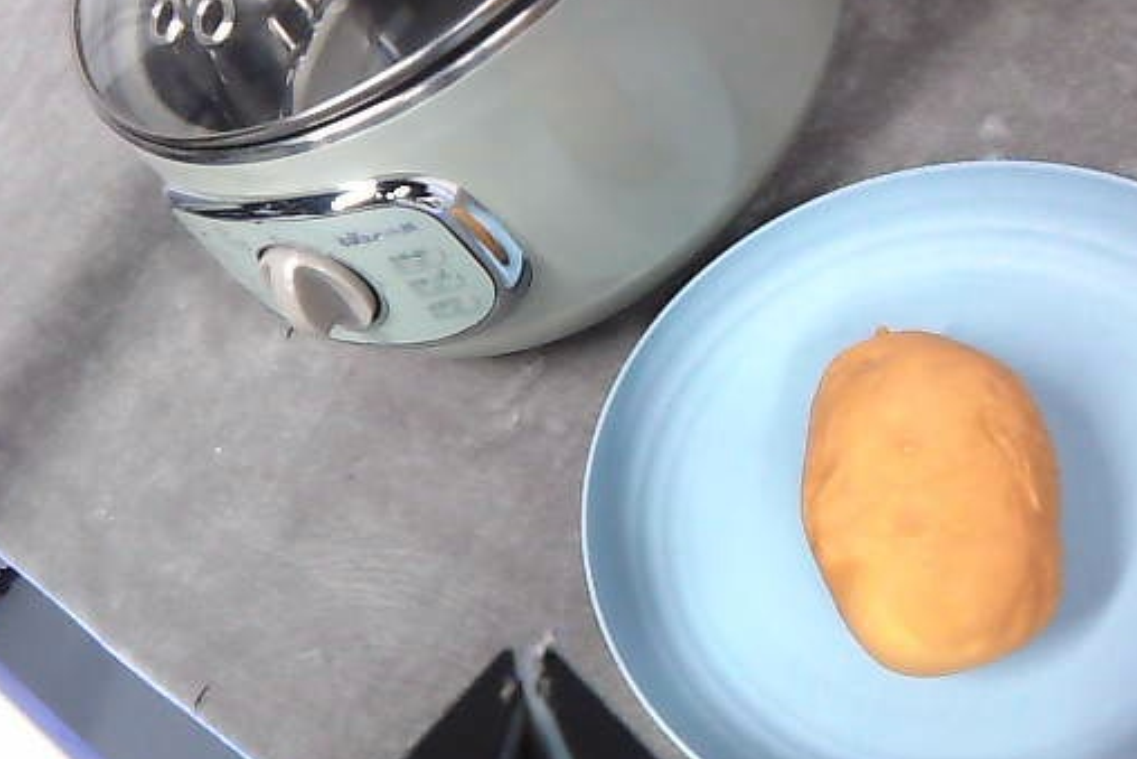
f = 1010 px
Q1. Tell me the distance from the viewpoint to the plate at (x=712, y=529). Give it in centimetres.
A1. 31.7

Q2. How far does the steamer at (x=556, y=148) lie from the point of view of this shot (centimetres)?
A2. 28.0

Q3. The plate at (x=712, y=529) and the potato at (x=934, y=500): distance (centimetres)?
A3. 8.9

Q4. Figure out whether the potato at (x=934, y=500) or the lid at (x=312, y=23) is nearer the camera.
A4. potato

